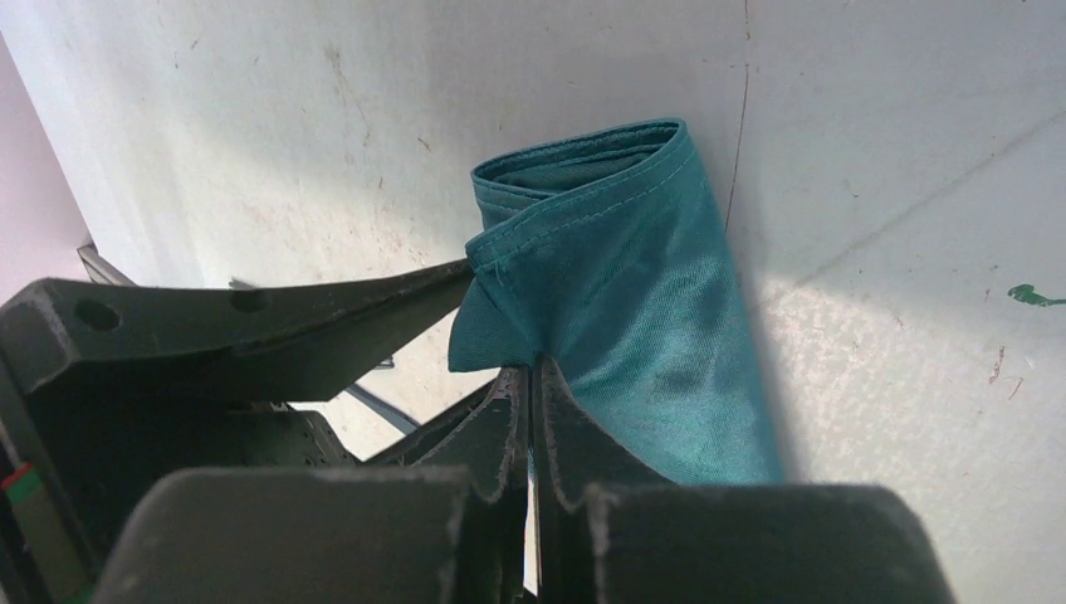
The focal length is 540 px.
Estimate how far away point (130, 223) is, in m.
0.485
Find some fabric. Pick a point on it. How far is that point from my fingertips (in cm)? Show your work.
Where the fingertips would meet: at (531, 364), depth ≈ 14.9 cm
Fabric: at (605, 290), depth ≈ 14.0 cm
Ahead = object depth − fingertip depth = 14.0 − 14.9 = -0.9 cm
Right of the fingertips ≈ 1.9 cm
Down from the fingertips ≈ -2.0 cm
Straight-line distance = √(ahead² + right² + down²) = √((-0.9)² + 1.9² + (-2.0)²) = 2.9 cm
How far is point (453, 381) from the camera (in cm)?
26.7
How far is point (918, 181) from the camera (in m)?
0.118
